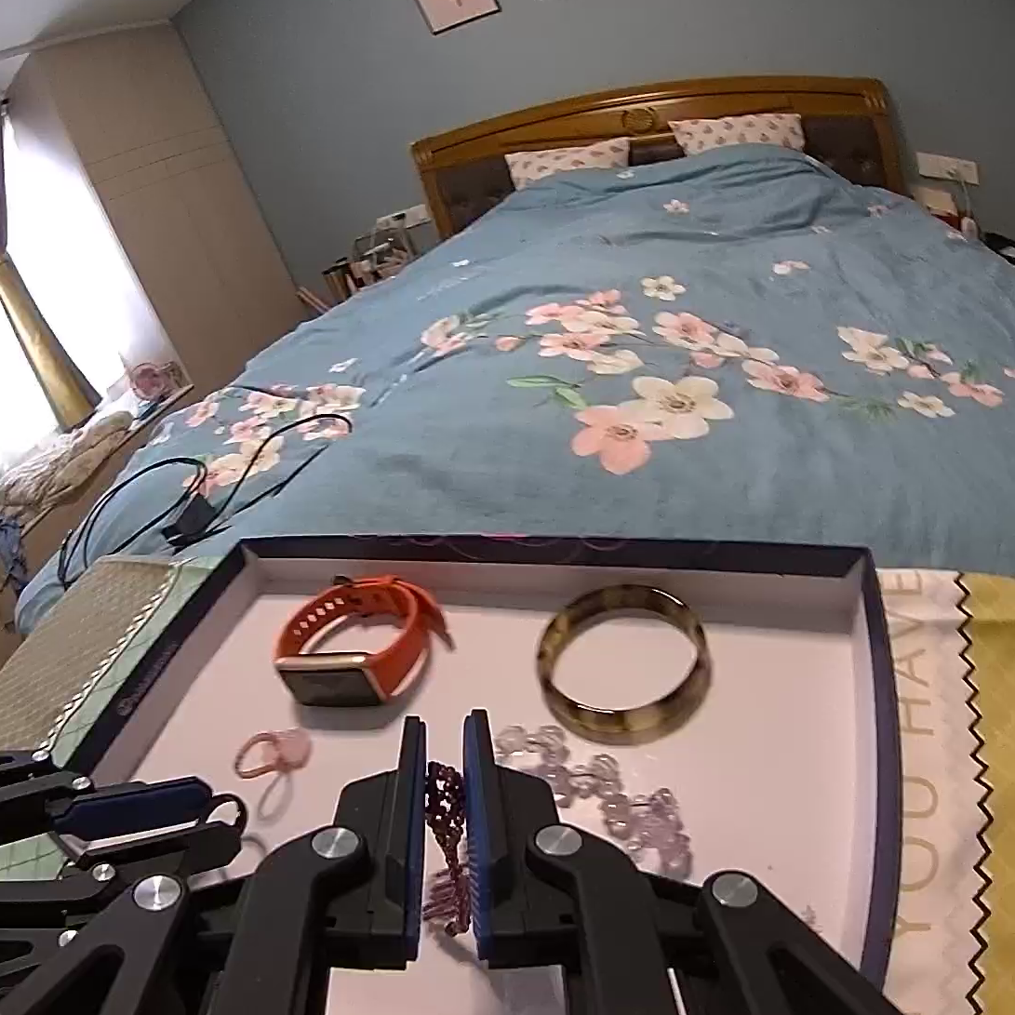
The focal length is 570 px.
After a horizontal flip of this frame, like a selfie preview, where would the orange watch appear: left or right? Right
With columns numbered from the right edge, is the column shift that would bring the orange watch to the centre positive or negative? Negative
